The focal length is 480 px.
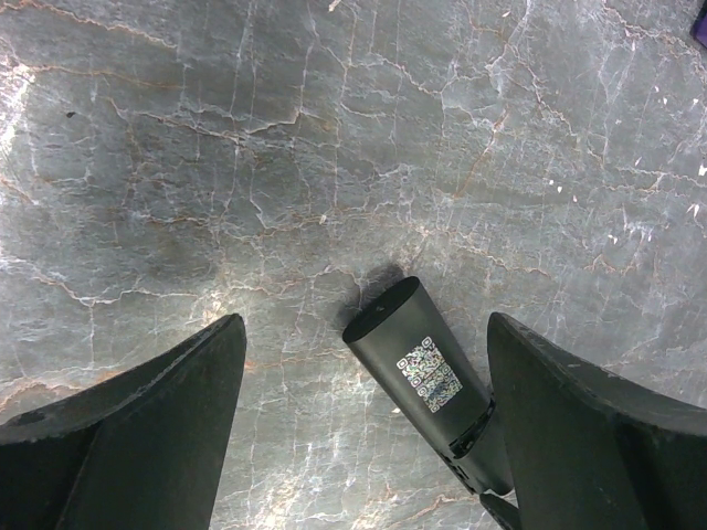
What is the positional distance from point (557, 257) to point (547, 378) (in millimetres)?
161

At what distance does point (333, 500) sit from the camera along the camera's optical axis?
0.233 metres

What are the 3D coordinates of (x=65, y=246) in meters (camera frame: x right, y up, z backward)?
(-0.086, 0.005, -0.146)

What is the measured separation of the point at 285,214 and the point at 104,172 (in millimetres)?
58

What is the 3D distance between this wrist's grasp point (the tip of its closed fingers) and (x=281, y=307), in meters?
0.047

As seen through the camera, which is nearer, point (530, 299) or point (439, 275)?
point (439, 275)

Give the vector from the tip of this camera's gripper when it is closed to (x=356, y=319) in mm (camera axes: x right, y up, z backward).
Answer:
(-2, -4, -51)

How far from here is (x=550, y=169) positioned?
219 mm

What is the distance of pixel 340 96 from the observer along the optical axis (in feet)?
0.542

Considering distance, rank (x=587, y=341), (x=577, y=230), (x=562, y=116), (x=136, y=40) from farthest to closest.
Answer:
(x=587, y=341) → (x=577, y=230) → (x=562, y=116) → (x=136, y=40)

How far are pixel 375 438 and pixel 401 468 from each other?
0.031 metres

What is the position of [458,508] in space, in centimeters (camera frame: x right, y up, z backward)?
(6.3, -14.6, -28.2)

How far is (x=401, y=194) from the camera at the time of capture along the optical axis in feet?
0.621

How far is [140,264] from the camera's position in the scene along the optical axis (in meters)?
0.156

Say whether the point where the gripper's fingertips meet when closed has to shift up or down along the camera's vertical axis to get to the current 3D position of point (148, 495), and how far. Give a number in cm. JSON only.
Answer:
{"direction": "down", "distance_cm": 2.2}

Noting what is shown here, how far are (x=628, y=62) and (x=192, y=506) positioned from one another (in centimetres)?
24.7

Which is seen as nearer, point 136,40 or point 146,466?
point 146,466

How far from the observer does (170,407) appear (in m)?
0.095

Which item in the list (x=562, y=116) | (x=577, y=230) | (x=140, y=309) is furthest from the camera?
(x=577, y=230)

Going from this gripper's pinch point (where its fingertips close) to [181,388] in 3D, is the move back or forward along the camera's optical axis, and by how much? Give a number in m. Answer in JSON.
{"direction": "back", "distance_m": 0.050}

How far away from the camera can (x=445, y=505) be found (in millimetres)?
275

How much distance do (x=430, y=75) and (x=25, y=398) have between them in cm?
17.6

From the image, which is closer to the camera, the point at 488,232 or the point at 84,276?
the point at 84,276

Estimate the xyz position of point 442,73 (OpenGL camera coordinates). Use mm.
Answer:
(34, 72, -178)

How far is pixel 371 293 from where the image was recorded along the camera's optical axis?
200 mm

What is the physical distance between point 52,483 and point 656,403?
9.2cm

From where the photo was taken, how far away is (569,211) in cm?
23.4
